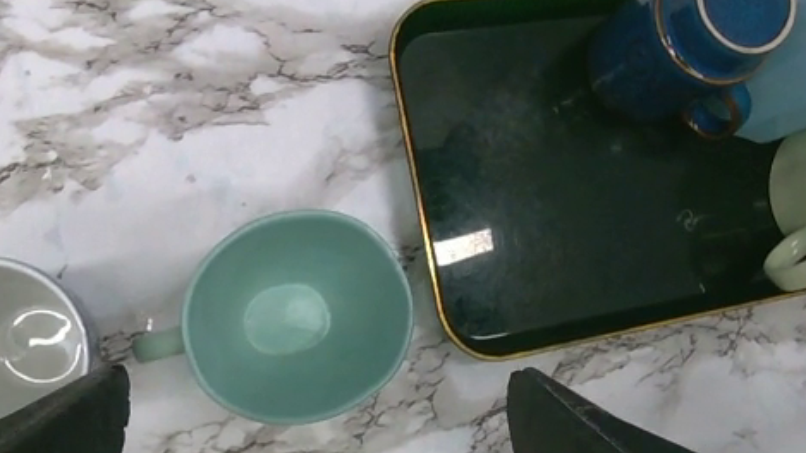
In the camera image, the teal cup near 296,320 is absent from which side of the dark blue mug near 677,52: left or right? right
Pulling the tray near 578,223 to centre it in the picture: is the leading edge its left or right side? left
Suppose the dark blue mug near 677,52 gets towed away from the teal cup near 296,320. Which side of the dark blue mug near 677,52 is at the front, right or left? right
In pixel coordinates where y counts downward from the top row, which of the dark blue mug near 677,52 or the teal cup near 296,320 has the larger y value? the teal cup
